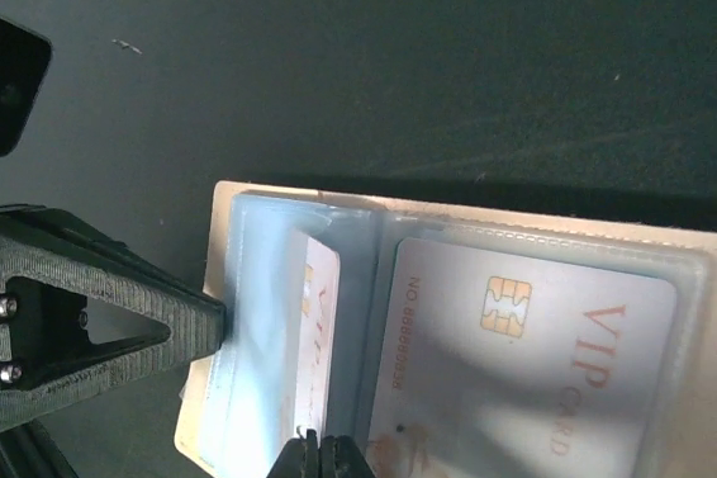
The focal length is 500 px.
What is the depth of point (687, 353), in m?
0.08
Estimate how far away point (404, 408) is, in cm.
11.8
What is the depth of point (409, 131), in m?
0.14
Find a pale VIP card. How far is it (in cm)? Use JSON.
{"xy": [521, 365], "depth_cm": 10.0}
